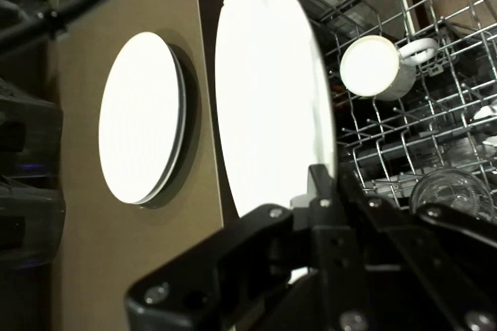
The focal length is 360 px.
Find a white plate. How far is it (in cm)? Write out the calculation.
Pixel: (143, 105)
Edges: (129, 202), (155, 34)
Size in pixels = sqrt((155 - 129)^2 + (202 - 34)^2) = 170 px
Real size ≈ 19.2 cm
Depth = focal length * real size / size in pixels = 360 * 19.2 / 170 = 40.7 cm
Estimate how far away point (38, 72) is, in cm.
84.2
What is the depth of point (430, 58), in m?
0.487
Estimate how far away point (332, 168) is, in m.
0.163
